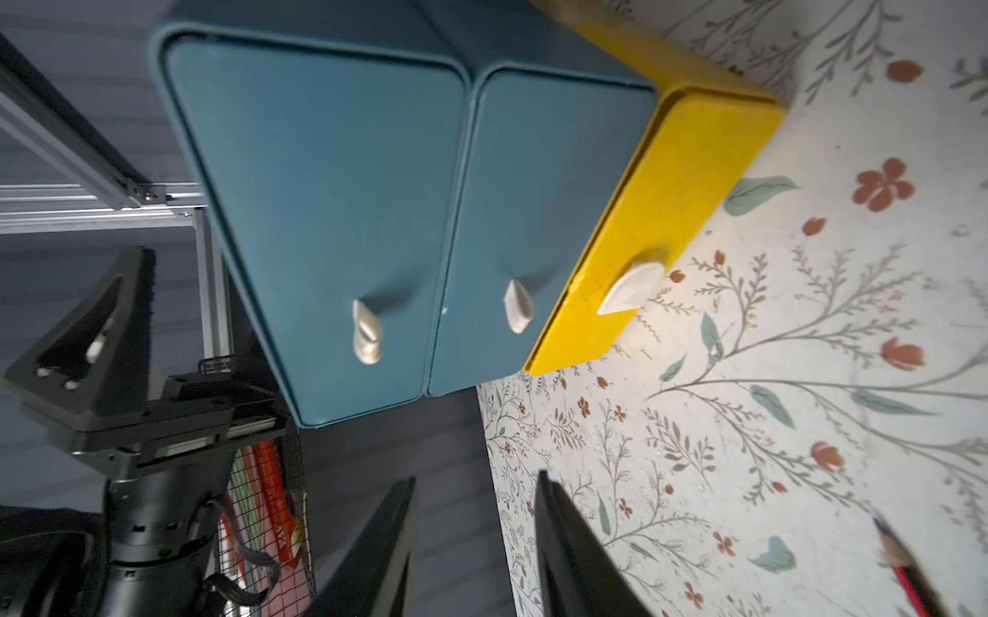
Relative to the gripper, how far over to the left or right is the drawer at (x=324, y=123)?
4.3 cm to the left

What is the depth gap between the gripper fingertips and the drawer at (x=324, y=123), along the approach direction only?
about 4.1 cm

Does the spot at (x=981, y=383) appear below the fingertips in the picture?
no

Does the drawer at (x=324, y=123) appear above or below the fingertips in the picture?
above

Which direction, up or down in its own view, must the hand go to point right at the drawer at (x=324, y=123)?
up

